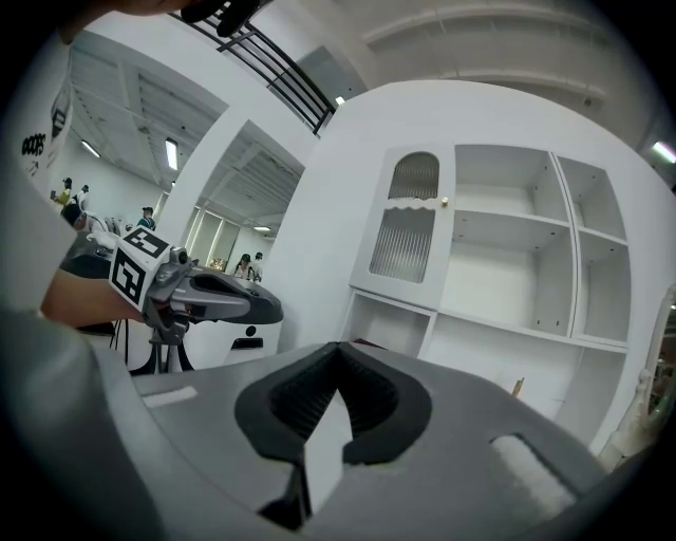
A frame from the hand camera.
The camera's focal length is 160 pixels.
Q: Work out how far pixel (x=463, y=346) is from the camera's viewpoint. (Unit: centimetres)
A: Somewhere near 47.5 centimetres.
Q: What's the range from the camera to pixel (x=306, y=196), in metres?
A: Around 1.338 metres.
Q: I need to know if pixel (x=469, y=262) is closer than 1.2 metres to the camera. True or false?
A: True.
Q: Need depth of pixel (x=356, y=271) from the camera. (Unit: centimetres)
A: Depth: 54.9 centimetres.
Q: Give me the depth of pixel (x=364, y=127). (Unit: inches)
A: Maybe 44.7 inches.
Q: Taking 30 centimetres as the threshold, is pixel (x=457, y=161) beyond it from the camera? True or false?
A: True.
